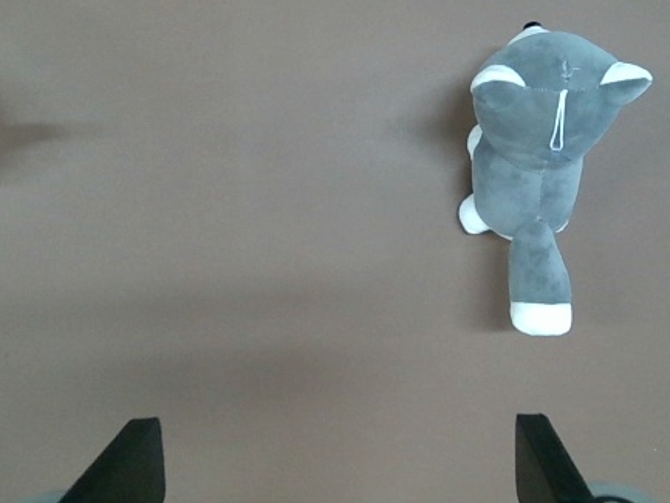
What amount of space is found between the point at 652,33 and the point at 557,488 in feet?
1.98

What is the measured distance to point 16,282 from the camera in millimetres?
638

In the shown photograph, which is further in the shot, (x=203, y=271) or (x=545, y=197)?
(x=203, y=271)

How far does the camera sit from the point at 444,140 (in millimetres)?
600

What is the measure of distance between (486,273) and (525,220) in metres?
0.10

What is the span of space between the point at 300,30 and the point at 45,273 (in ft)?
1.18

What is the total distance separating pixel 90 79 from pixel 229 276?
9.57 inches

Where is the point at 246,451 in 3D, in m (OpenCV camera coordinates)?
(-0.091, 0.207, 0.647)

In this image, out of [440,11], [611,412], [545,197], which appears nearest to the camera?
[545,197]

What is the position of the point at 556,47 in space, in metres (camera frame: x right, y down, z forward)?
(0.170, -0.157, 0.439)

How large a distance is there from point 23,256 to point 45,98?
0.16 meters

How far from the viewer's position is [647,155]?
0.59 metres

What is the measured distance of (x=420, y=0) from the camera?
58.5 cm

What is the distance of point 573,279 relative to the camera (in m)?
0.61

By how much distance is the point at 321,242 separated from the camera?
0.62 meters

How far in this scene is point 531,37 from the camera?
0.46 metres

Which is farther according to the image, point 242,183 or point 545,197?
point 242,183

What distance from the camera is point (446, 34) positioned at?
58.8 centimetres

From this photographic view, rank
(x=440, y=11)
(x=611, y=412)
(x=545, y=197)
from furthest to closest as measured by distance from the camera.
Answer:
(x=611, y=412)
(x=440, y=11)
(x=545, y=197)

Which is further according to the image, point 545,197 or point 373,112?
point 373,112

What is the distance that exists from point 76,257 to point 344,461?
0.35 meters

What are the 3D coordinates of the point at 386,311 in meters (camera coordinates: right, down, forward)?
(0.054, 0.062, 0.624)

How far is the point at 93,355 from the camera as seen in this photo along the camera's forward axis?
64.3 centimetres
